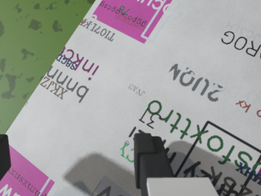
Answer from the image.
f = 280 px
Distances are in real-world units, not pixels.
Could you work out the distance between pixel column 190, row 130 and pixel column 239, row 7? 7.9 cm.
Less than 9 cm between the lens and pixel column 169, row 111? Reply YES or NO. NO.
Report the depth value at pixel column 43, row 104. 18.0 cm.
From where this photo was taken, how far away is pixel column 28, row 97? 18.4 cm.
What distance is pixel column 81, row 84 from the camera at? 17.7 cm.
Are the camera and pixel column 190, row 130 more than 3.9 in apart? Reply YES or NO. YES.
